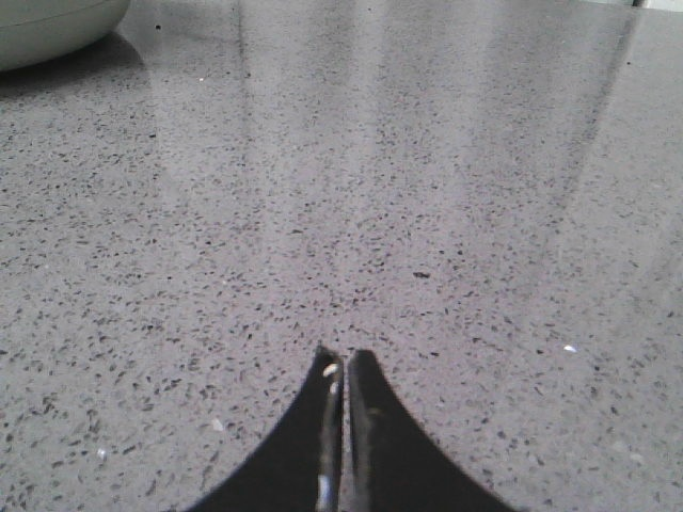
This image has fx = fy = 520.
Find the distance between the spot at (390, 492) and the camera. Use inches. 2.6
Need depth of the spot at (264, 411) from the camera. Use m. 0.151
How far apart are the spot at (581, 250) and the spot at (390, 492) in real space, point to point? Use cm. 18.0
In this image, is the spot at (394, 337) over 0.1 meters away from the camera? yes
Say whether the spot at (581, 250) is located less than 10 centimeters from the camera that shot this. no
